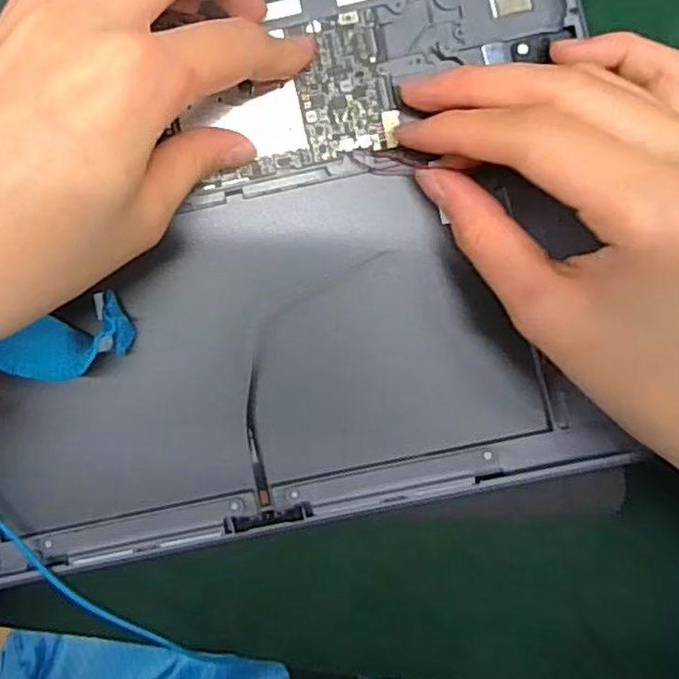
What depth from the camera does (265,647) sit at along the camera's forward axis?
25.8 centimetres

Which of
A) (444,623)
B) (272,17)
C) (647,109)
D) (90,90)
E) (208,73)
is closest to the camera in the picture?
(90,90)

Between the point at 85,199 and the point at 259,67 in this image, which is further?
the point at 259,67

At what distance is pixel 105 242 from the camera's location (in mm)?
148

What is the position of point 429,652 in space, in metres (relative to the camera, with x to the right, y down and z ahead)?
(0.027, 0.106, 0.263)

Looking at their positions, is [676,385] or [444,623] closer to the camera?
[676,385]

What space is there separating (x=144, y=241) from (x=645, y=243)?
116 millimetres

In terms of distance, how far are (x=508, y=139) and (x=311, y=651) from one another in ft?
0.627

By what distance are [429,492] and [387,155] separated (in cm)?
10.6

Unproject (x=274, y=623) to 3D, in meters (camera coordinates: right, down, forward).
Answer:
(-0.027, 0.100, 0.257)

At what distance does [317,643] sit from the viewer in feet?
0.857

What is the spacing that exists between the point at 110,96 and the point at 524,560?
207mm

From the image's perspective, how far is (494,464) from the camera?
0.229m

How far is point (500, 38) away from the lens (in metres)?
0.214

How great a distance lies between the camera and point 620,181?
0.165m

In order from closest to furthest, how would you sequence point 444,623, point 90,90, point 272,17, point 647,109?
point 90,90, point 647,109, point 272,17, point 444,623

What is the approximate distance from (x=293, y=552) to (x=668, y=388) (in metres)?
0.132

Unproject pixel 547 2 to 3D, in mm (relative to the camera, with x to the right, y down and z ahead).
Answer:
(64, -108, 214)

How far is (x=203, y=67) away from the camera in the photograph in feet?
0.488

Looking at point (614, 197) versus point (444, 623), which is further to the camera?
point (444, 623)

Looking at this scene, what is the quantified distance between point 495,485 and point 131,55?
0.167m

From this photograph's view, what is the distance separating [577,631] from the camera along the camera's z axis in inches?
10.27

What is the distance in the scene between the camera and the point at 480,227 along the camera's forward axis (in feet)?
0.654
